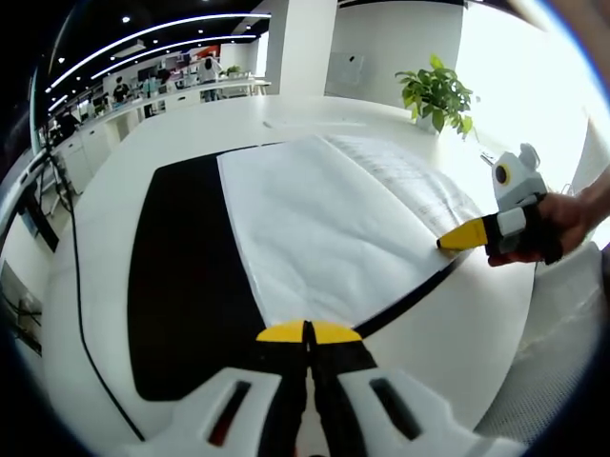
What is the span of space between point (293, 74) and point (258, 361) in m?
2.976

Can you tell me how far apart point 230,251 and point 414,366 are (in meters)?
0.169

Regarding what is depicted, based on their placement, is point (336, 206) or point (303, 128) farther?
point (303, 128)

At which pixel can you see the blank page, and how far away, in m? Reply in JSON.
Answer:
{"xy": [315, 219], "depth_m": 0.192}

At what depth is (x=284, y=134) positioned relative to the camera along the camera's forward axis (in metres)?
0.373

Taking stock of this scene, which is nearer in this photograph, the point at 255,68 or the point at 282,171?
the point at 282,171

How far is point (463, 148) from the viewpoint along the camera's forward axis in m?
0.675

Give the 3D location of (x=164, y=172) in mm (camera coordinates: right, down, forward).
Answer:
(-220, -86, 244)

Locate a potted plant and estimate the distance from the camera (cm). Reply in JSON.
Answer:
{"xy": [437, 90], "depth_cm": 54.5}

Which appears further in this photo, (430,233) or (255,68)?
(255,68)

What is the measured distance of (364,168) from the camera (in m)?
0.271

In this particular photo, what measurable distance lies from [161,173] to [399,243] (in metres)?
0.333

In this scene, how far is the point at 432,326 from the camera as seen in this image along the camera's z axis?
0.407ft

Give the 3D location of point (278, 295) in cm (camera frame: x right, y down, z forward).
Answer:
(-2.0, 4.7, 13.4)

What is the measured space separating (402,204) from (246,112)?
53.2 centimetres

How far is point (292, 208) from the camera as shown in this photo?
20.1cm

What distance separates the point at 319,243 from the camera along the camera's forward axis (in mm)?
171

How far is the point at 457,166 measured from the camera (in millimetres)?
419

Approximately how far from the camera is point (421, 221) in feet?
0.659
